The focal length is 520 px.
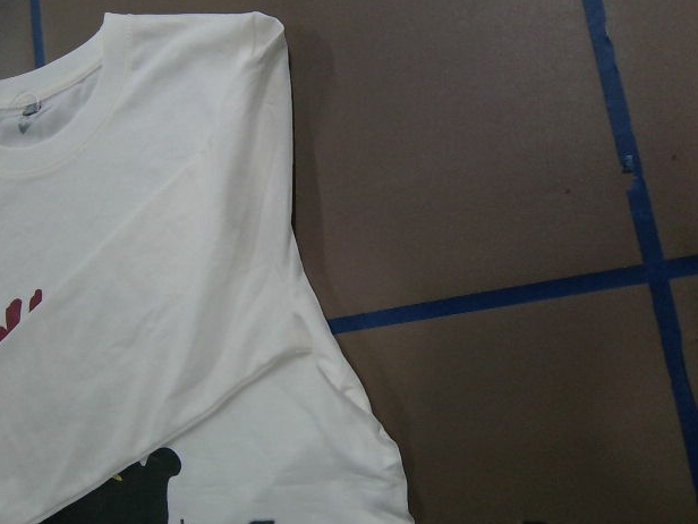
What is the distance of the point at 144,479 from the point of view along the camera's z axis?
0.360m

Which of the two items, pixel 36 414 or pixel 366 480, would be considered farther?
pixel 36 414

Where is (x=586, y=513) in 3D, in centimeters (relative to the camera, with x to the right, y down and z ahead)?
(12.6, 13.3, 27.8)

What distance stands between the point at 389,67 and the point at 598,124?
0.423ft

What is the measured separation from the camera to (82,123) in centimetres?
40.5

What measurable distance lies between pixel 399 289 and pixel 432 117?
0.351 ft

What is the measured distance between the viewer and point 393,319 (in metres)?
0.317

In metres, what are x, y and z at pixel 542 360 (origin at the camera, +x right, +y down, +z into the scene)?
(0.107, 0.054, 0.290)

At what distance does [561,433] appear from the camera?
11.19 inches

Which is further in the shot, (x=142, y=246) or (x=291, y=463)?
(x=142, y=246)

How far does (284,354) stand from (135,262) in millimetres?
136

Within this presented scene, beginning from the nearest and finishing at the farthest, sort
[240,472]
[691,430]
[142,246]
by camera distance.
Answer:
[691,430], [240,472], [142,246]

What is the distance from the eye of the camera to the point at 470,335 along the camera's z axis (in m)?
0.302

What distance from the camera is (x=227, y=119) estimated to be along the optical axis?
0.354 meters

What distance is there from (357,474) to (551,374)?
12.6 centimetres

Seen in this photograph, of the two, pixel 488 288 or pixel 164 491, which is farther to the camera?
pixel 164 491

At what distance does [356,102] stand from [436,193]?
8.0 cm

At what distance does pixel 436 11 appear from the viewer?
1.057 ft

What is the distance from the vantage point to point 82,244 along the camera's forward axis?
39.6cm

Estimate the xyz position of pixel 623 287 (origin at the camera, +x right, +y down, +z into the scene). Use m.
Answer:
(0.147, 0.014, 0.279)

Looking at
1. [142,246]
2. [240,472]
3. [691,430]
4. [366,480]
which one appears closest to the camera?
[691,430]

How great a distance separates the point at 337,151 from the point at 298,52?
7.5cm

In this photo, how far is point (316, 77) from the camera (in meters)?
0.346
